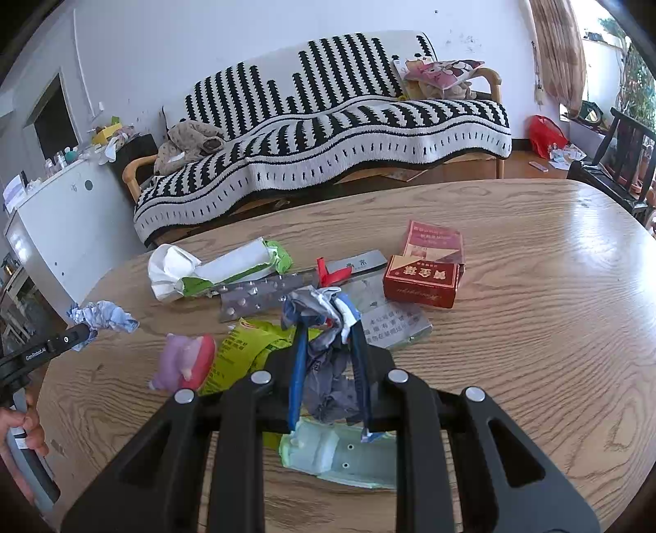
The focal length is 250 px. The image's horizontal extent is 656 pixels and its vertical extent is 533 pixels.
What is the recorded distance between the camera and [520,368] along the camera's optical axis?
5.22 inches

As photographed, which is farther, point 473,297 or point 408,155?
point 408,155

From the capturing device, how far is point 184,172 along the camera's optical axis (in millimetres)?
838

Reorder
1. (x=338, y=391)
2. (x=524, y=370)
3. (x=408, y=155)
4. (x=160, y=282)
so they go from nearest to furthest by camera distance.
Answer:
(x=338, y=391), (x=524, y=370), (x=160, y=282), (x=408, y=155)

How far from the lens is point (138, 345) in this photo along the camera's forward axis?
0.241m

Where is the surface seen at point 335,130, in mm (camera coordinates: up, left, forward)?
(467, -21, 757)

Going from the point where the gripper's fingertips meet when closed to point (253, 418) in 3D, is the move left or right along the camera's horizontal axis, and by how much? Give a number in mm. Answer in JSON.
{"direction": "left", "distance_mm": 22}

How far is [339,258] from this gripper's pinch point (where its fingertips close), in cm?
15.0

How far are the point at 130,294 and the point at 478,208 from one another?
0.559m

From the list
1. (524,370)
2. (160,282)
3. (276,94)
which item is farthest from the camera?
(276,94)

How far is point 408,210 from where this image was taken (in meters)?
0.309

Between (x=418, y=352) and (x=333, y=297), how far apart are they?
93 millimetres

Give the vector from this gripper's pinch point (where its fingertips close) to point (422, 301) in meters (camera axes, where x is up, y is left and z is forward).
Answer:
(0.012, -0.069, 0.053)

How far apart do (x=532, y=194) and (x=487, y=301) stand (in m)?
0.240

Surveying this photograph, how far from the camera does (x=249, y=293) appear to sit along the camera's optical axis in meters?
0.247

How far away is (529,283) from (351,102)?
1.225 m

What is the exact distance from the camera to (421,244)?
0.683 feet

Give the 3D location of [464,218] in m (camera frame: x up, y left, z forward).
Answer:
(0.061, -0.163, 0.270)

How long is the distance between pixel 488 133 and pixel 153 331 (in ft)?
3.743

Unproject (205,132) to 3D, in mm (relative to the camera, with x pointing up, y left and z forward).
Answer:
(706, 639, 1047)

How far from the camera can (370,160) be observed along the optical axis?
2.616 feet

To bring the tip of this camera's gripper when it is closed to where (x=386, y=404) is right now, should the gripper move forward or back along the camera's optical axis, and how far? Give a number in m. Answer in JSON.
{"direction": "back", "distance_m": 0.060}

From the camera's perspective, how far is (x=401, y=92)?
1.048m

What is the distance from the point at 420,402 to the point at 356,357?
0.109 ft

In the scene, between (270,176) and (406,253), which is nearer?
(406,253)

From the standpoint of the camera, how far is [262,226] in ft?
1.208

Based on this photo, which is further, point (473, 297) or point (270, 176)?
point (270, 176)
